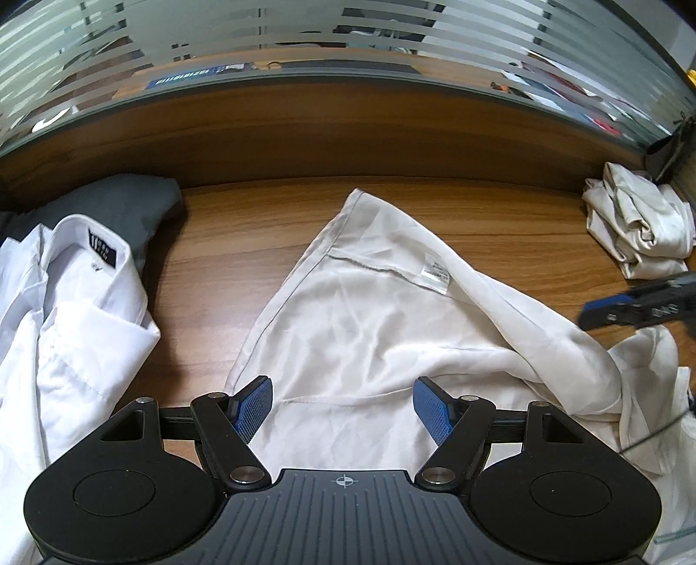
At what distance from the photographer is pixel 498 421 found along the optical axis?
0.084 metres

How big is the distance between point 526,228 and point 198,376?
0.389m

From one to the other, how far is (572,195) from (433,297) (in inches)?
13.89

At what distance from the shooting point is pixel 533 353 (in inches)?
8.80

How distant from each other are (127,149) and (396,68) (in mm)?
293

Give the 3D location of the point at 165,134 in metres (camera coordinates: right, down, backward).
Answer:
(-0.187, -0.164, -0.266)

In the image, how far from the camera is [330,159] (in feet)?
1.109

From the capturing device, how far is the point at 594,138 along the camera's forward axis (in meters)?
0.319

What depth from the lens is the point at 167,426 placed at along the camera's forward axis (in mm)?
82

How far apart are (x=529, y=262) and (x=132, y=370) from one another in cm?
38.8

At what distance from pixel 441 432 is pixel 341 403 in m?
0.126

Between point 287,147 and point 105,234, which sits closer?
point 105,234

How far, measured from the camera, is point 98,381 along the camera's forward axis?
0.163 m

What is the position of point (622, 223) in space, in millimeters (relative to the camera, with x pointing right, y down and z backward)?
(392, -102, -332)

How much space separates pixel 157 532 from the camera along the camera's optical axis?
0.037 metres

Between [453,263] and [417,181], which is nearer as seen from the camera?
[453,263]

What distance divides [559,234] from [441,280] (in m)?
0.220

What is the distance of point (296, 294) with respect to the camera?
0.836ft

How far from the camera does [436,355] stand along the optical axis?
0.787 ft

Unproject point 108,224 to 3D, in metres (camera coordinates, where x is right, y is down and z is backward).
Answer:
(-0.223, -0.066, -0.239)
